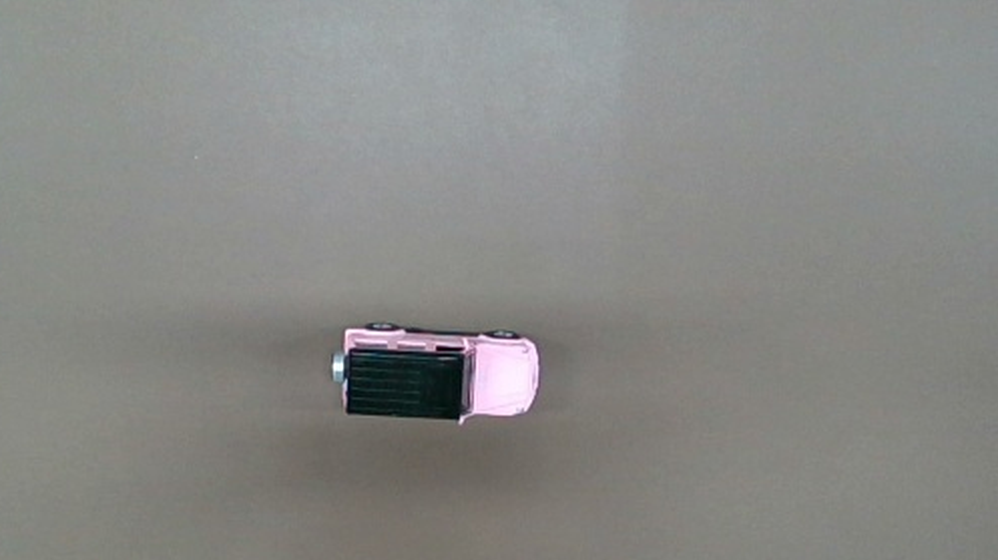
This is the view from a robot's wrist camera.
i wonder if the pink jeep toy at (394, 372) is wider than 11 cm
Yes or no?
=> No
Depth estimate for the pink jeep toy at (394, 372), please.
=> It's about 46.7 cm away.
